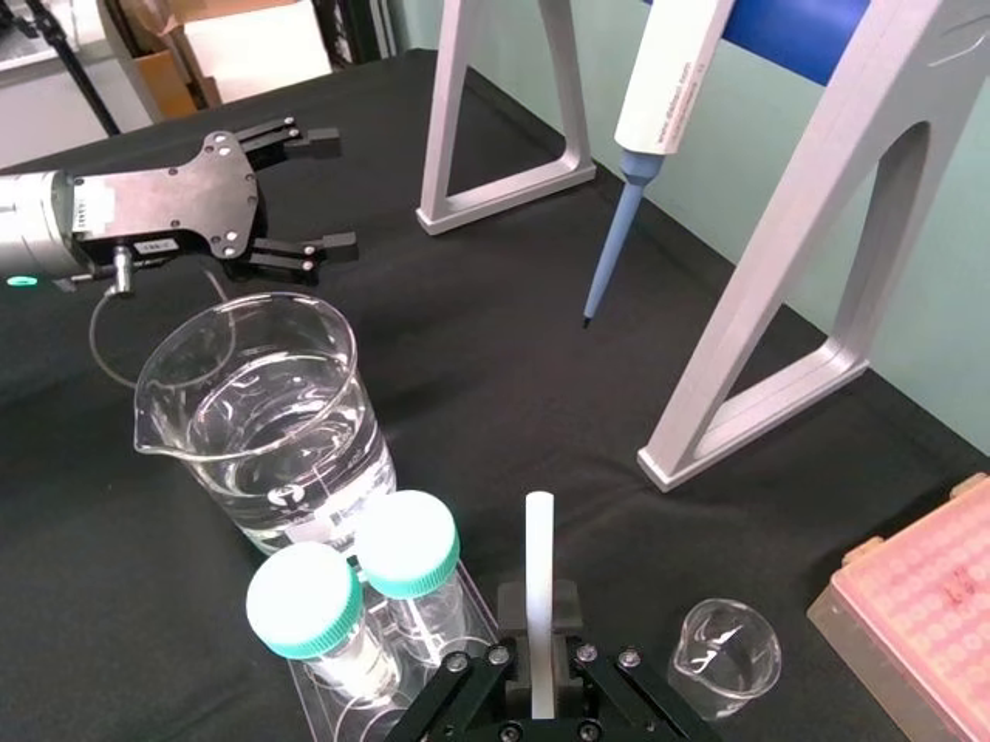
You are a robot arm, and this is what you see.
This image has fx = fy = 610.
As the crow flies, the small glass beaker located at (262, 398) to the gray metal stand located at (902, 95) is 11 inches.
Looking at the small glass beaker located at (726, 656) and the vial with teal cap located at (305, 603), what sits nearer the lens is the vial with teal cap.
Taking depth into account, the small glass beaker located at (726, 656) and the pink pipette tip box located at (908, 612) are 3 inches apart.
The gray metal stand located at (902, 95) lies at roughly 8 inches from the camera.
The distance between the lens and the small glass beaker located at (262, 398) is 12 inches.
